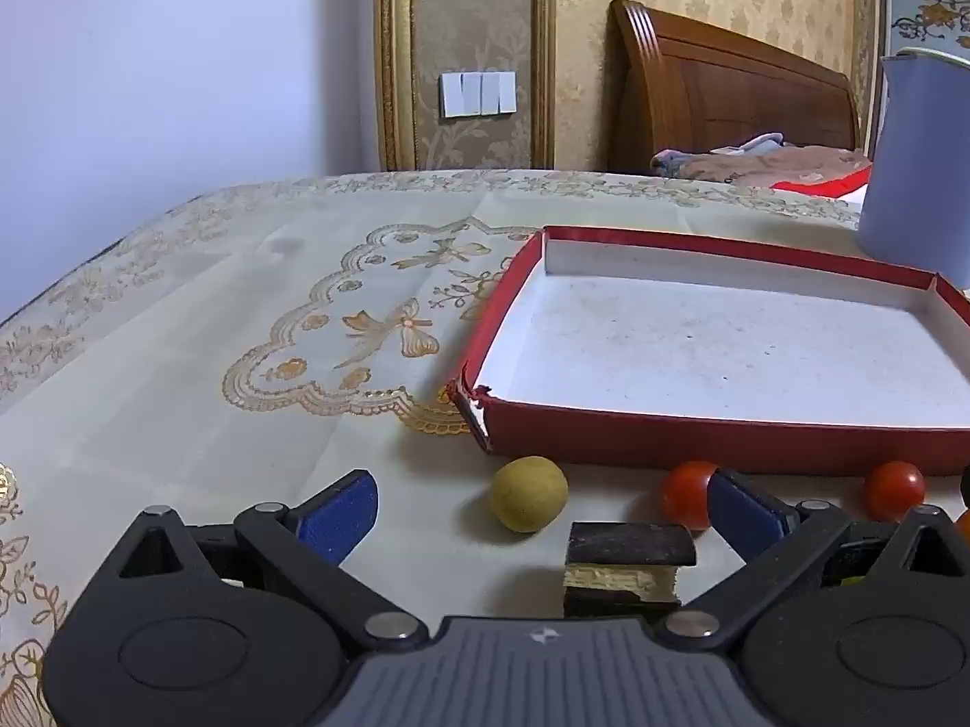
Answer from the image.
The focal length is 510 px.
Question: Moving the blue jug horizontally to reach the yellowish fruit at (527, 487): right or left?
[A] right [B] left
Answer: B

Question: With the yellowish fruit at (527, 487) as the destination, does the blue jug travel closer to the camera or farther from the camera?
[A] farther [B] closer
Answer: B

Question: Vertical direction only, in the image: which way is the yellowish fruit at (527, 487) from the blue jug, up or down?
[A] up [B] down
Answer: B

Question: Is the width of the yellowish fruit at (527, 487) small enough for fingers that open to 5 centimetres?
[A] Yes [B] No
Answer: A

